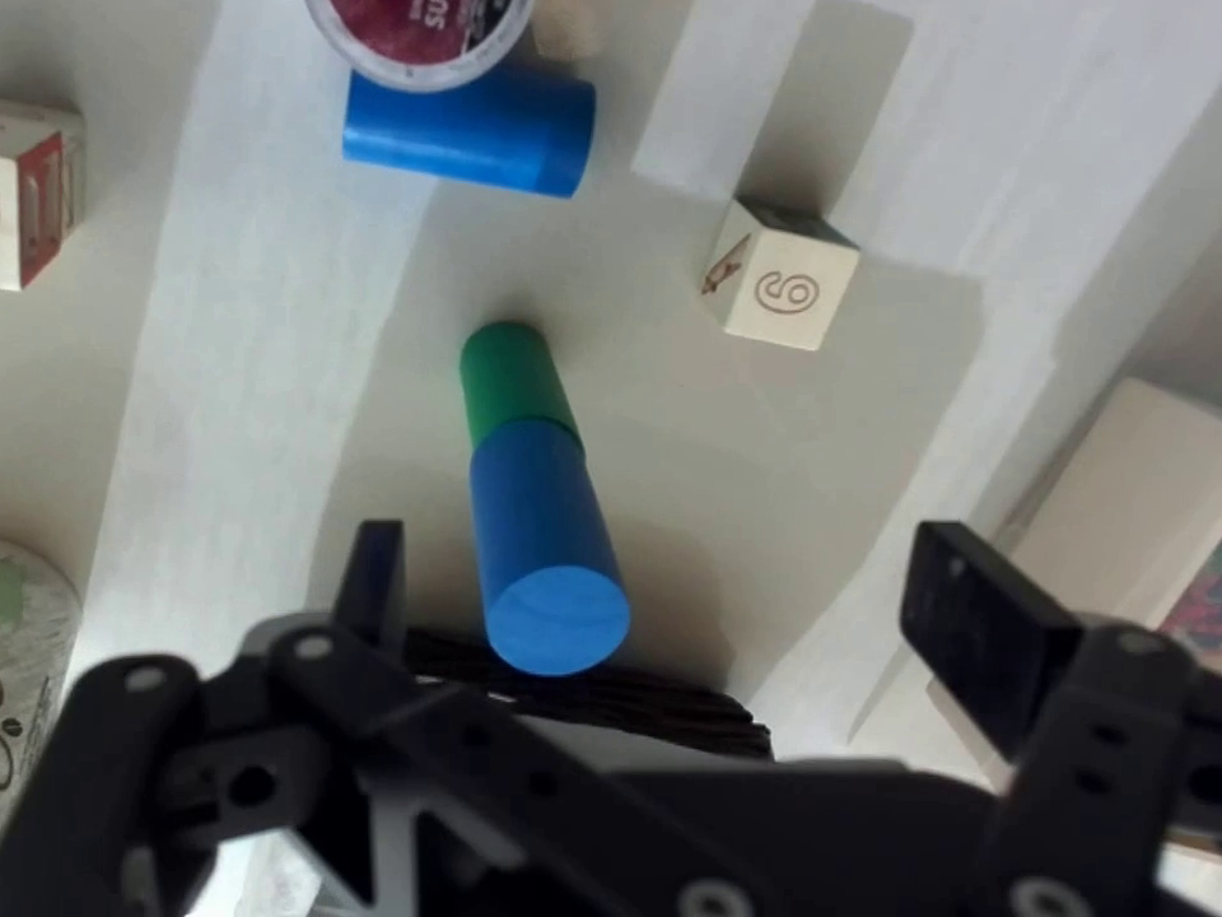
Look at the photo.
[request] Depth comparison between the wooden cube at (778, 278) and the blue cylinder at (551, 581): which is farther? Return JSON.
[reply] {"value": "wooden cube"}
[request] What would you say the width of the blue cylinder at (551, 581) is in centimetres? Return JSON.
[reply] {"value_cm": 2.7}
